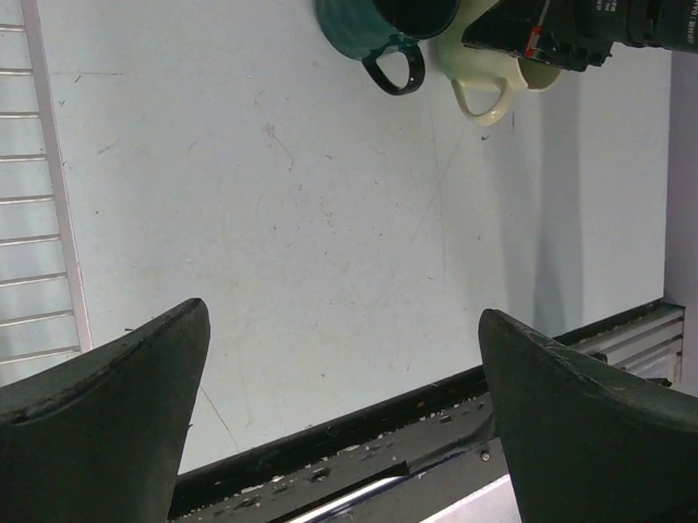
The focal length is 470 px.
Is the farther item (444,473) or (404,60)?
(444,473)

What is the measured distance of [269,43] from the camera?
0.373 meters

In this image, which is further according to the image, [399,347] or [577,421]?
[399,347]

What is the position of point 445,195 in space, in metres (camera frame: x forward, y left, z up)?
(0.479, -0.098, 0.067)

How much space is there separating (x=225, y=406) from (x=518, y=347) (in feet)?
1.082

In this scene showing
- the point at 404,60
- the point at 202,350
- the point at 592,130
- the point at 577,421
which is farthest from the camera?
the point at 592,130

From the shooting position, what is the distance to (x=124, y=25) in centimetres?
32.2

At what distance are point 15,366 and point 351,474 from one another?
11.98 inches

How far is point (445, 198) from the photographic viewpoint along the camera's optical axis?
479mm

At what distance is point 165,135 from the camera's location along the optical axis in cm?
34.3

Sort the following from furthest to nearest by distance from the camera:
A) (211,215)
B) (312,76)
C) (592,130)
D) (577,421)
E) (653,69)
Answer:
(653,69) → (592,130) → (312,76) → (211,215) → (577,421)

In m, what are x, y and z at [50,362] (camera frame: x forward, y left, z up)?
(0.323, 0.208, -0.071)

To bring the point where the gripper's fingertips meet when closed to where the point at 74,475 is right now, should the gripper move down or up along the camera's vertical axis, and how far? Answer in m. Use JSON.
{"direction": "down", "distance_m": 0.019}

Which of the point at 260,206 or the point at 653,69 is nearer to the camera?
the point at 260,206

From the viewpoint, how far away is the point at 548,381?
9.3cm

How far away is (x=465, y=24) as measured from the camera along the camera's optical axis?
39.5 centimetres

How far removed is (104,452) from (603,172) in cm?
65.4

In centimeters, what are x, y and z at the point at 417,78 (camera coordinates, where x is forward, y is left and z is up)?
(36.3, -5.3, 14.1)

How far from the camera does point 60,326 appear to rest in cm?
32.4

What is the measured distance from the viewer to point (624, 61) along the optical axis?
598 mm

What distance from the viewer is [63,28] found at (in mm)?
305

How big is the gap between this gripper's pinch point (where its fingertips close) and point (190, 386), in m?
0.049

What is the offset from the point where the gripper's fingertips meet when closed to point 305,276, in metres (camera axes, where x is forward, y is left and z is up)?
(0.263, 0.036, 0.005)

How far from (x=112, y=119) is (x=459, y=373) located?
414mm

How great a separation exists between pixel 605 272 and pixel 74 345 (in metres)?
0.621

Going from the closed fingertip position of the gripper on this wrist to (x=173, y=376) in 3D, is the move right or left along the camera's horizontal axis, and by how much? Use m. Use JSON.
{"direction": "left", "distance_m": 0.044}

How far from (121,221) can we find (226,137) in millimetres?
100
